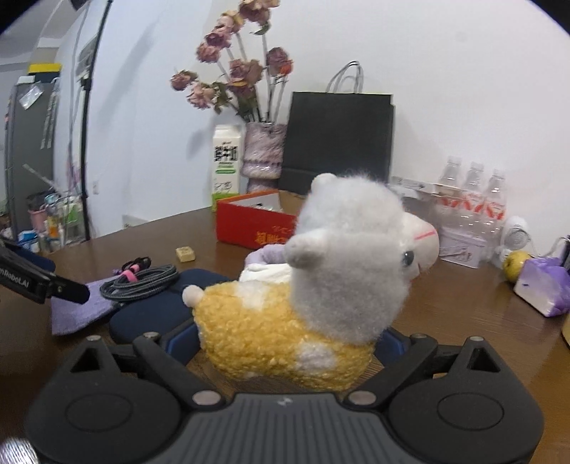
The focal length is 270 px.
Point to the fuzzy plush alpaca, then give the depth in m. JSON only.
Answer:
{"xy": [321, 286], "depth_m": 0.097}

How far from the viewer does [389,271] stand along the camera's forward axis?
9.2cm

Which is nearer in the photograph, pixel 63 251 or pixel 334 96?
pixel 63 251

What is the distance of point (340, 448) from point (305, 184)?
59.9 cm

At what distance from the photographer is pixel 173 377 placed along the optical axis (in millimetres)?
63

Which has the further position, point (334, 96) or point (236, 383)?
point (334, 96)

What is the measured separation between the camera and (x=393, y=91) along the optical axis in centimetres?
53.2

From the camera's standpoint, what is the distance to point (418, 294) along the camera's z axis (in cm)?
33.2

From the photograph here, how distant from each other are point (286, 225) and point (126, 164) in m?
1.12

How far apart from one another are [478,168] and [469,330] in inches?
17.14

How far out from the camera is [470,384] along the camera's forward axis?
0.05 metres

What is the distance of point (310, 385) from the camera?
0.11m

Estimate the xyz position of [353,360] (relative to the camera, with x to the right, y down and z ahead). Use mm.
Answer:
(29, 44, 105)

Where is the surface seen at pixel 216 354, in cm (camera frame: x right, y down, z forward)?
(-3.0, 4.3, 10.8)

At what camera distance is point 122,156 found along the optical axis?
3.546 ft

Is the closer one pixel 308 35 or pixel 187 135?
pixel 308 35

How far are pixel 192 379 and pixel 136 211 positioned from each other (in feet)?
4.23

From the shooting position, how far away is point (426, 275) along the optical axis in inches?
15.69
